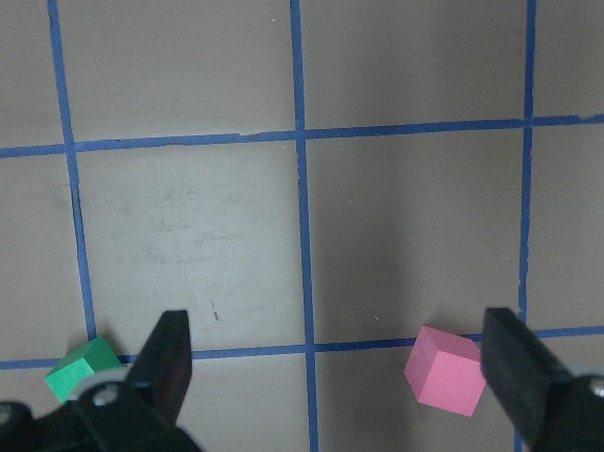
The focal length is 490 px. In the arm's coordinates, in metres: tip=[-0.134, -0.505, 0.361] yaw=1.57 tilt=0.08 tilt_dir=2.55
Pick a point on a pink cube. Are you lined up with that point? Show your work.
Pink cube: at (443, 374)
Where the gripper would land: (303, 190)
Gap right in the image ≈ 0.135 m
Gap up in the image ≈ -0.183 m
Image right, in the arm's axes = (cos(yaw), sin(yaw)) = (cos(1.57), sin(1.57)) = (0.001, 1.000)
Image up, in the arm's axes = (-sin(yaw), cos(yaw)) = (-1.000, 0.001)
Move = gap right * image right + gap up * image up = 0.135 * (0.001, 1.000) + (-0.183) * (-1.000, 0.001) = (0.183, 0.135) m
Target = tip + move = (-0.134, -0.505) + (0.183, 0.135) = (0.049, -0.370) m
Distance to move = sqrt(0.183^2 + 0.135^2) = 0.227 m
Lined up (within 0.02 m)? 0.227 >= 0.02, so no
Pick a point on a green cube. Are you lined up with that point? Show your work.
Green cube: at (96, 357)
Where the gripper would land: (303, 190)
Gap right in the image ≈ -0.219 m
Gap up in the image ≈ -0.168 m
Image right, in the arm's axes = (cos(yaw), sin(yaw)) = (cos(1.57), sin(1.57)) = (0.001, 1.000)
Image up, in the arm's axes = (-sin(yaw), cos(yaw)) = (-1.000, 0.001)
Move = gap right * image right + gap up * image up = -0.219 * (0.001, 1.000) + (-0.168) * (-1.000, 0.001) = (0.168, -0.219) m
Target = tip + move = (-0.134, -0.505) + (0.168, -0.219) = (0.034, -0.724) m
Distance to move = sqrt(0.168^2 + (-0.219)^2) = 0.276 m
Lined up (within 0.02 m)? 0.276 >= 0.02, so no
